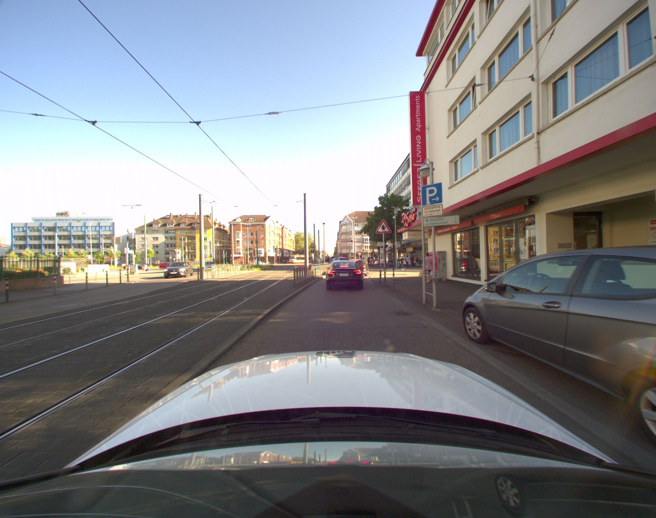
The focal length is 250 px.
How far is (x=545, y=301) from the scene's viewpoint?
280cm

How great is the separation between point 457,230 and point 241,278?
1584cm

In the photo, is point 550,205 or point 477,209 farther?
point 477,209

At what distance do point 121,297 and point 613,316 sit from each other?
14.7 metres

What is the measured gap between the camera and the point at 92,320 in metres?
6.37

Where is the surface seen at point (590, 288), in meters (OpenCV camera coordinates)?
(2.68, 0.32, 2.55)

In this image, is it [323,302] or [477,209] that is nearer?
[323,302]

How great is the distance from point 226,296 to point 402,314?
6.90 m

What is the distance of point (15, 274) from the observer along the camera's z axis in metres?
13.5

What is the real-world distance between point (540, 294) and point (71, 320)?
32.4 feet

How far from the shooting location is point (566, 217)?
7565 mm

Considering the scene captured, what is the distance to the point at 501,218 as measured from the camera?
950cm

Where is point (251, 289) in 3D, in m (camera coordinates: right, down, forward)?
(-3.89, 1.54, 11.83)

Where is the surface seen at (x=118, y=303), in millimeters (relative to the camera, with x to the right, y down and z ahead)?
(-7770, 1648, 8884)

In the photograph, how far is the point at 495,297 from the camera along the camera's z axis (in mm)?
3710

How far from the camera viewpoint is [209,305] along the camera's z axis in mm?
7859

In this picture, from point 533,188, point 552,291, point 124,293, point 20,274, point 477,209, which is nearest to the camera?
point 552,291

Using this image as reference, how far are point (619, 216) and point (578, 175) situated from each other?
115 inches

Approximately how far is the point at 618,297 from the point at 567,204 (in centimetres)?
643

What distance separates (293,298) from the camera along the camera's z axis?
9.53 m

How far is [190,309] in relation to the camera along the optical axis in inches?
298

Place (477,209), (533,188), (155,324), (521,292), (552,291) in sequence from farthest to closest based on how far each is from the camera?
(477,209) → (533,188) → (155,324) → (521,292) → (552,291)
